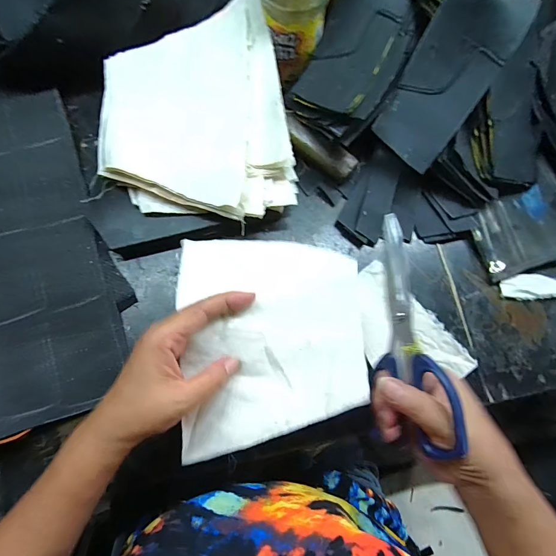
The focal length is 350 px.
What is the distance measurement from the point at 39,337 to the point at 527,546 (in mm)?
472

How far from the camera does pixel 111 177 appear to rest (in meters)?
0.38

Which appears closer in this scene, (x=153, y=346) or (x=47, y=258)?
(x=153, y=346)

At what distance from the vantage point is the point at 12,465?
32.0cm

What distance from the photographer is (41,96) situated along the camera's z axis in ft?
1.43

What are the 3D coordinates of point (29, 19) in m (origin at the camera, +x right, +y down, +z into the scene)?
(-0.258, -0.265, 0.371)

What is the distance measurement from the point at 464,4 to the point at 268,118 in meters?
0.21

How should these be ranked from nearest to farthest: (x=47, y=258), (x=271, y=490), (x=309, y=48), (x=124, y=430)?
1. (x=124, y=430)
2. (x=271, y=490)
3. (x=47, y=258)
4. (x=309, y=48)

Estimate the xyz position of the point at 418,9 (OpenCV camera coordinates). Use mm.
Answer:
(147, -281, 413)

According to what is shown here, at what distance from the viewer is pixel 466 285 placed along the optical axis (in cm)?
41.4

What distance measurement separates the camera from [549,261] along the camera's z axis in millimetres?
417

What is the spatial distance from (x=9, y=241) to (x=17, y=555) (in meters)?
0.32

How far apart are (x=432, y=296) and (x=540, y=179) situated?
19.7 centimetres

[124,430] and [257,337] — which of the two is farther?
[257,337]

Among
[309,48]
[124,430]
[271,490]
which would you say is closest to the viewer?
[124,430]

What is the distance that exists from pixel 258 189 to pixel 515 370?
1.120 feet

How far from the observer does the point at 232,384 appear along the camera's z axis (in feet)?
0.95

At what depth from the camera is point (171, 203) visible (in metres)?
0.38

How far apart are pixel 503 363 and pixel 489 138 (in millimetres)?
239

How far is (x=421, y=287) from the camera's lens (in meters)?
0.41

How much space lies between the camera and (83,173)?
42.1 centimetres

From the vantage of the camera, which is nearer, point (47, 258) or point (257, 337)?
point (257, 337)

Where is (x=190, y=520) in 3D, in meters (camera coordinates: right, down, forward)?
(-0.079, 0.218, 0.287)
